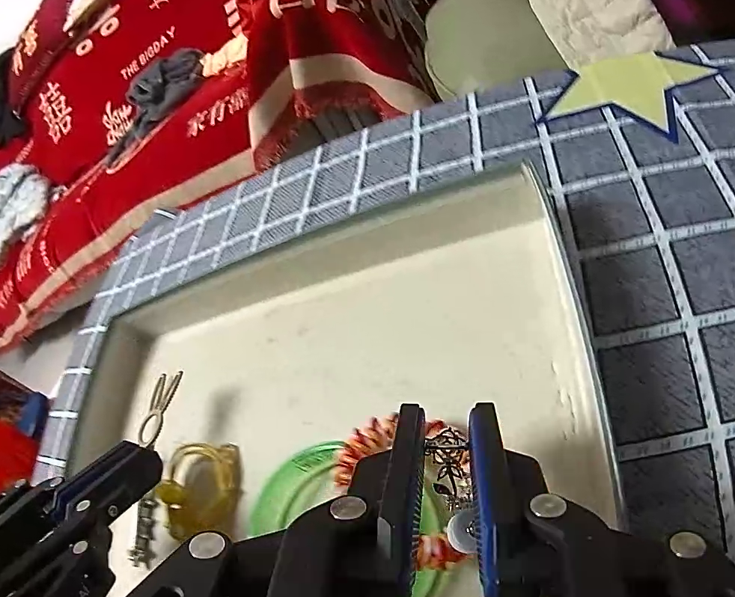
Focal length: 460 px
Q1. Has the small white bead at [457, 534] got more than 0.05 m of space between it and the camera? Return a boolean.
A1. True

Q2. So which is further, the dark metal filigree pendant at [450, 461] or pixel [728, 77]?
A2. My answer is pixel [728, 77].

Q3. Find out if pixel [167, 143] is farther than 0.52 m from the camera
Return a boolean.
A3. True

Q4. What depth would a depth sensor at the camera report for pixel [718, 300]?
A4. 0.133 m, roughly.

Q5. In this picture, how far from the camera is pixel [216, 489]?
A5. It's about 0.195 m away.

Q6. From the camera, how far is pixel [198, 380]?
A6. Approximately 0.253 m.

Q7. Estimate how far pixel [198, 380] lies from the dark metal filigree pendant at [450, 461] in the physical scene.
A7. It comes to 0.170 m.

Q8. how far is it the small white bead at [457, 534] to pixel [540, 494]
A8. About 0.041 m, straight-line.

